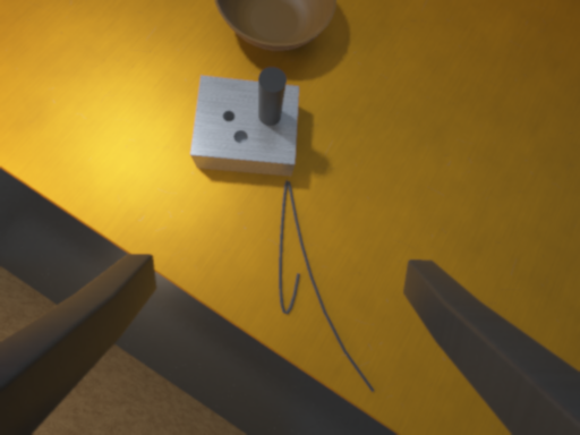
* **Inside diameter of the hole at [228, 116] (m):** 0.014 metres
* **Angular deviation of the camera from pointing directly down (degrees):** 13°
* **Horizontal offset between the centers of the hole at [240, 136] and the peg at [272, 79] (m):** 0.041 metres
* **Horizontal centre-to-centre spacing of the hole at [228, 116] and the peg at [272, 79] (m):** 0.045 metres
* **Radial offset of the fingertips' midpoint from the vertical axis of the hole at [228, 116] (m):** 0.184 metres
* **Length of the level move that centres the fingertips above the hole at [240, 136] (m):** 0.158 metres
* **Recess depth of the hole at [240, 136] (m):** 0.012 metres
